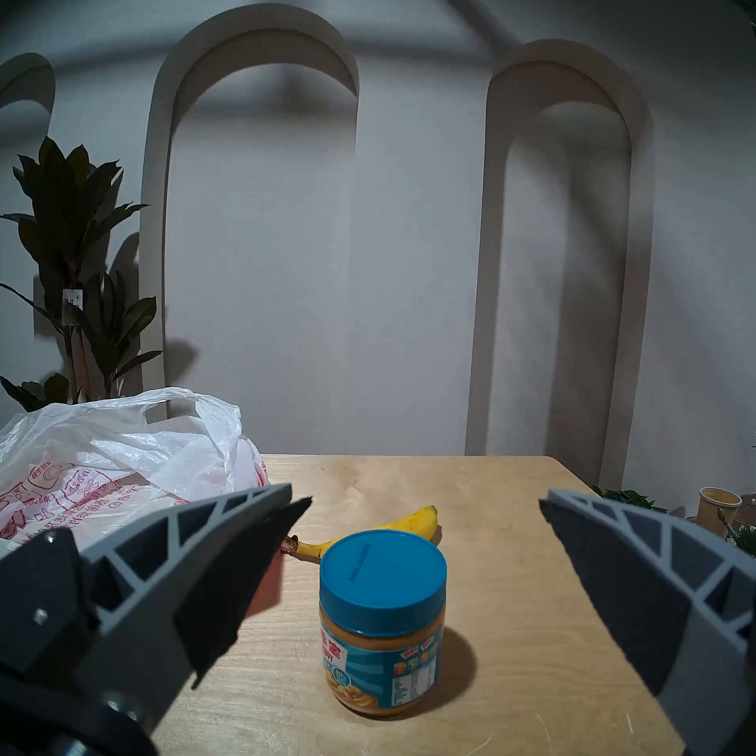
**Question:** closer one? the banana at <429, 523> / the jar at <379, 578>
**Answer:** That would be the jar.

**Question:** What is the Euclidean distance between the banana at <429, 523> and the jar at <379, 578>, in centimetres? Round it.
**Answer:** Roughly 18 cm in a straight line.

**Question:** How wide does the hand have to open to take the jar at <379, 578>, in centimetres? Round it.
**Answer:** 7 cm, roughly.

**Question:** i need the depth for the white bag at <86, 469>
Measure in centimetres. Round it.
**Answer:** Depth: 43 cm.

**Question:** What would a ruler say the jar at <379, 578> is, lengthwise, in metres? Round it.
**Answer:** I make the jar at <379, 578> about 0.11 m.

